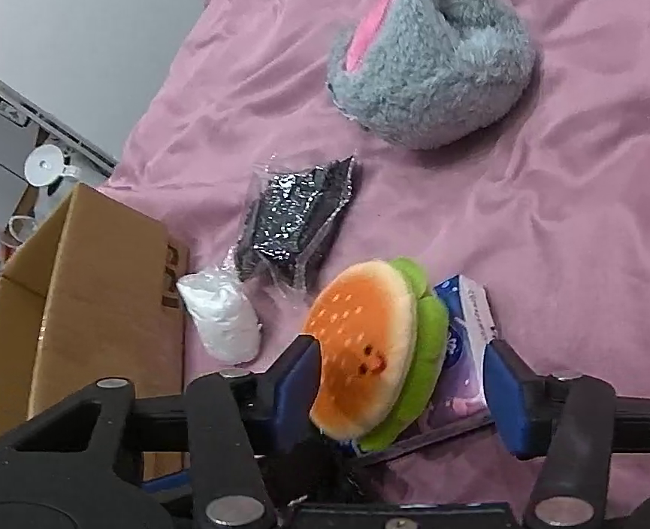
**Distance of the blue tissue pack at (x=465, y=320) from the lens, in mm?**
171 millimetres

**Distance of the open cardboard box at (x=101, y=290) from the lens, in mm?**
309 millimetres

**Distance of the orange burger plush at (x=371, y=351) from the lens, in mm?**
145 millimetres

